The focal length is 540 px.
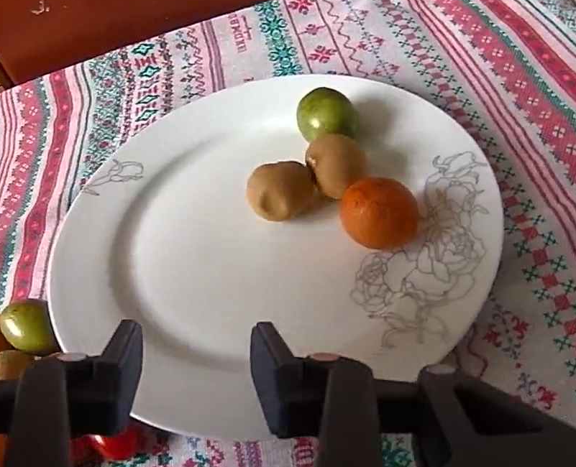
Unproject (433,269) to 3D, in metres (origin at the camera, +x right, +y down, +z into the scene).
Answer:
(0.057, 0.014, 0.202)

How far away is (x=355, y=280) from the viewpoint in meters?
0.214

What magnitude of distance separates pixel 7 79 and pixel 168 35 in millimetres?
158

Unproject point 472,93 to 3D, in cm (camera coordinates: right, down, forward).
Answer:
(10.3, -7.4, 27.5)

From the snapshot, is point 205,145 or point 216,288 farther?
point 205,145

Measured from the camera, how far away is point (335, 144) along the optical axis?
0.232m

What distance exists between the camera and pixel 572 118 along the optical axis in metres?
0.239

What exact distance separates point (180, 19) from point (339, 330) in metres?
0.278

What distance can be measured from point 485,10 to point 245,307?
9.97 inches

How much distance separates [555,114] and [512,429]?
0.716 ft

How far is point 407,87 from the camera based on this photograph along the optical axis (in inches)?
11.41

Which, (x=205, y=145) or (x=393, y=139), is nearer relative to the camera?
(x=393, y=139)

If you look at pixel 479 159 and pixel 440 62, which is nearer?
pixel 479 159

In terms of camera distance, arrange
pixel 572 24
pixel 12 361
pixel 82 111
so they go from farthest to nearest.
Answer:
pixel 82 111 > pixel 572 24 > pixel 12 361

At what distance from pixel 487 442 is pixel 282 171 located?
0.176m

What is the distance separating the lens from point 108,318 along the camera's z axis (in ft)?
0.708

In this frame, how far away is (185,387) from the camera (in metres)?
0.188

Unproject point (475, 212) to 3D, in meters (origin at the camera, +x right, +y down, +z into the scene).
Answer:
(0.078, -0.008, 0.211)

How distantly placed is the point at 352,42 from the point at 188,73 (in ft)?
0.366

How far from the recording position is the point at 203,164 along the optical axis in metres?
0.279

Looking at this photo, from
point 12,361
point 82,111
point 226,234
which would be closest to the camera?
point 12,361

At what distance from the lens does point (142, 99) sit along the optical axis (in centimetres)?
34.1

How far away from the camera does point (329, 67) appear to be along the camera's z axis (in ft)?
1.050
